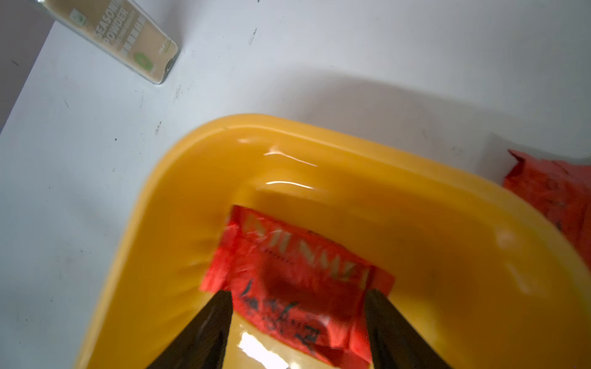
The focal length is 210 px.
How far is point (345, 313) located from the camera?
0.093 meters

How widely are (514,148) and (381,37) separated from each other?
4.08 inches

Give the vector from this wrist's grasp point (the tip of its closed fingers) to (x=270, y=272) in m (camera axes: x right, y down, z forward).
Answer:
(-0.014, -0.009, 0.009)

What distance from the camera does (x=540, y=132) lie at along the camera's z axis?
114mm

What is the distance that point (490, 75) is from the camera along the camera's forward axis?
0.124 metres

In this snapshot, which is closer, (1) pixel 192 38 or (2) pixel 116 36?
(2) pixel 116 36

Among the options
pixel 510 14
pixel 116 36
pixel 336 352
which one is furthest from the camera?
pixel 116 36

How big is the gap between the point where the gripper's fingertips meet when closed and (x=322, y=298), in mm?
12

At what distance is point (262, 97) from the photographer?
162mm

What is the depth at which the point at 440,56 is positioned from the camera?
5.25 inches

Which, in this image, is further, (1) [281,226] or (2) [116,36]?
(2) [116,36]

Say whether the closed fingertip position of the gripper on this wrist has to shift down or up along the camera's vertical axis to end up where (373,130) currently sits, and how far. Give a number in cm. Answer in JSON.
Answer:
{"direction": "up", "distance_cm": 8.3}

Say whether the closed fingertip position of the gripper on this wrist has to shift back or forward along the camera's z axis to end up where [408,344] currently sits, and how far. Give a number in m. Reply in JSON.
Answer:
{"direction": "back", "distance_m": 0.031}

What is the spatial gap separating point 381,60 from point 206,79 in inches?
5.57

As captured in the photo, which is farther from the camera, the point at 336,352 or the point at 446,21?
the point at 446,21

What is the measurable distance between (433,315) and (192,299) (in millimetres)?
145

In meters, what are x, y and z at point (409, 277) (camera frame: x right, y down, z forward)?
(0.066, 0.051, 0.120)

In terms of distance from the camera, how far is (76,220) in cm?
19.9

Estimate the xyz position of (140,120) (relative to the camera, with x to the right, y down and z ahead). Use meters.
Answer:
(-0.146, -0.055, 0.195)

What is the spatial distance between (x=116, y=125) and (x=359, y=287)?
250 millimetres

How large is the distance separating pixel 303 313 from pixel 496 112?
15.0 cm

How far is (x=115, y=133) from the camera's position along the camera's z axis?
20.1 cm

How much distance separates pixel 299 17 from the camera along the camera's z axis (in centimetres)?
16.4

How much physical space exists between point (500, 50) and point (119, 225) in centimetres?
30.7

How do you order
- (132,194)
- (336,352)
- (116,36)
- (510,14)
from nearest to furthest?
(336,352) → (510,14) → (116,36) → (132,194)

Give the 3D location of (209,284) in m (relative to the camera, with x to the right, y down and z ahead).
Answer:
(-0.046, 0.051, 0.110)

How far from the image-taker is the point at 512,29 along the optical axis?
125mm
